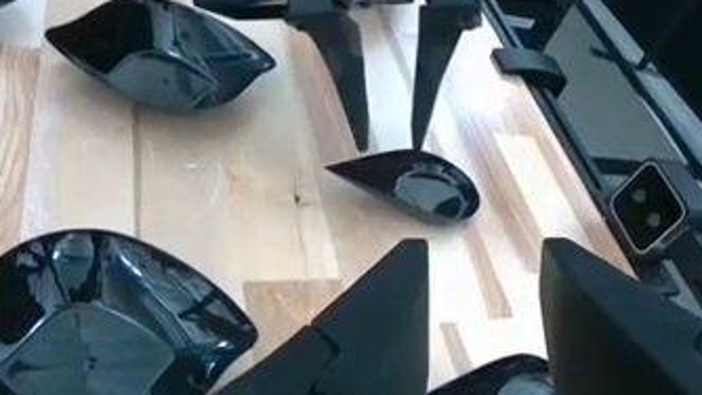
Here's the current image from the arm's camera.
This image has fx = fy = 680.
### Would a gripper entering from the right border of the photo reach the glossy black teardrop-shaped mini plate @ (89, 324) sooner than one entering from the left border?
No

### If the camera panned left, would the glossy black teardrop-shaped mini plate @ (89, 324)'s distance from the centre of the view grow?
No

